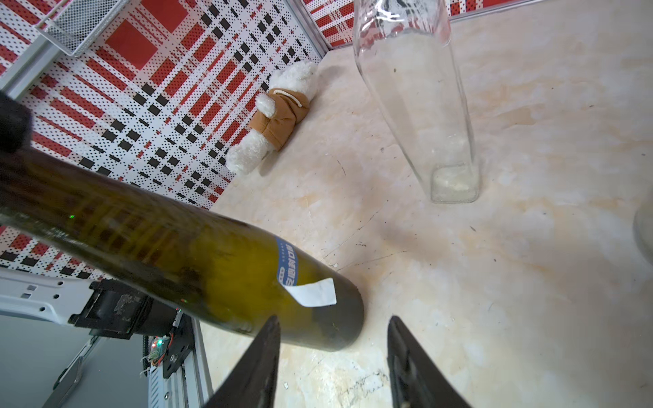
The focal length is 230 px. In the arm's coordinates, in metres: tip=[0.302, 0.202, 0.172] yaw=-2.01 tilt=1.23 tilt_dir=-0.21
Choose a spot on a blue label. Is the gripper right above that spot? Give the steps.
Blue label: pixel (286, 274)
Going straight down, the gripper lands at: (431, 372)
Offset right in the picture ≈ -0.058 m
Offset up in the picture ≈ 0.047 m
Picture right, in the arm's axes = (cos(yaw), sin(yaw)) = (cos(-2.01), sin(-2.01)) = (-0.425, -0.905)
Picture up, in the arm's axes = (-sin(yaw), cos(yaw)) = (0.905, -0.425)
Move = offset right × picture right + offset up × picture up = -0.058 × (-0.425, -0.905) + 0.047 × (0.905, -0.425) = (0.067, 0.033) m
Goal = tip + move = (0.302, 0.202) + (0.067, 0.033) = (0.369, 0.235) m
Length of the move = √(0.067² + 0.033²) = 0.075 m
Lined up (within 0.02 m)? 0.075 ≥ 0.02, so no
